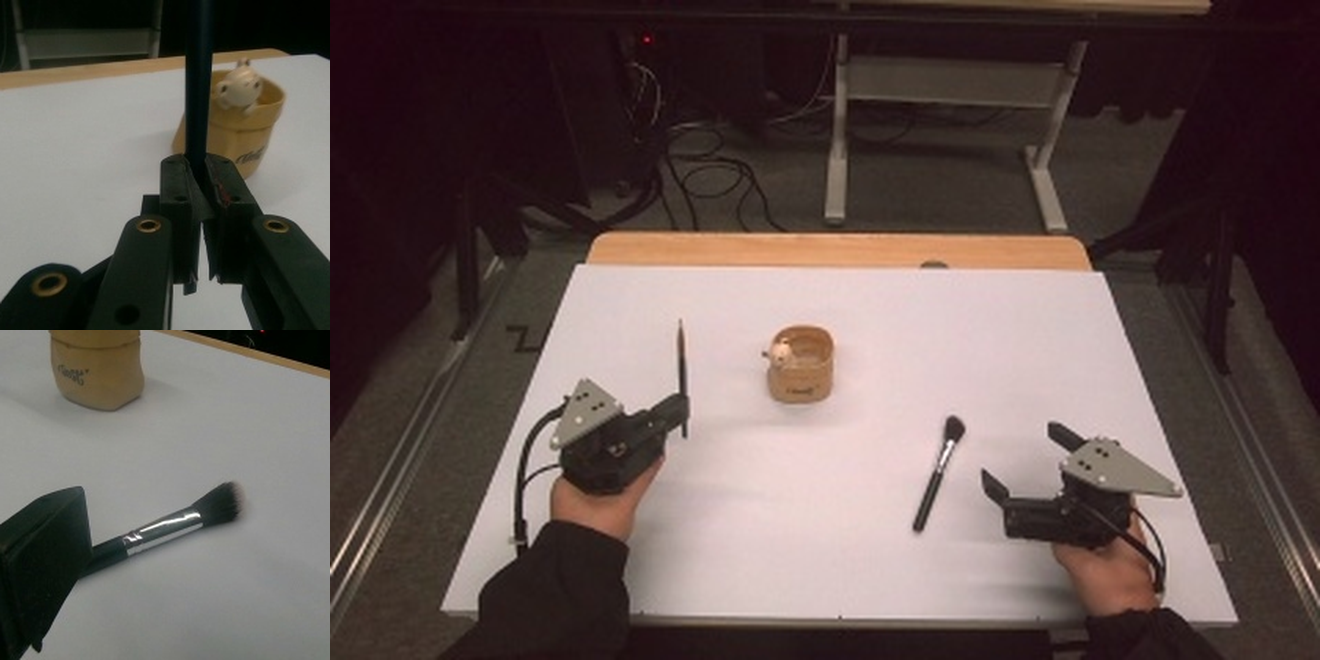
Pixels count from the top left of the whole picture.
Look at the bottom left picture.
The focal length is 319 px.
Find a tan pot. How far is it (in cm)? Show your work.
Location: (95, 364)
Edge pixels: (51, 363), (139, 355)
Span in pixels = sqrt((139 - 51)**2 + (363 - 355)**2) = 88 px
Actual span ~ 7.9 cm
Depth = focal length * actual span / span in pixels = 319 * 7.9 / 88 = 28.6 cm
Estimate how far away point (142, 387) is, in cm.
31.5
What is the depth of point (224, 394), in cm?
34.1
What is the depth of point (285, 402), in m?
0.340
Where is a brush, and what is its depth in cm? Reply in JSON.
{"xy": [178, 522], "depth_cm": 18.3}
